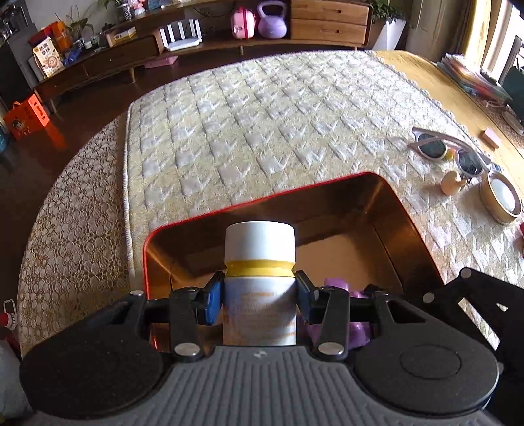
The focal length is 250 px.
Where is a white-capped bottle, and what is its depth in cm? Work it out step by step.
Position in the image: (261, 289)
Edges: (224, 282), (294, 284)
Span in the image = sqrt((294 - 224)^2 + (284 - 282)^2) = 70 px
Real span ≈ 3.5 cm
Depth = focal length * real span / span in the image = 250 * 3.5 / 70 = 12.5 cm
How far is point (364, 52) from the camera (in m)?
0.424
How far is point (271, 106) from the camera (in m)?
0.313
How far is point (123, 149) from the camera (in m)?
0.297
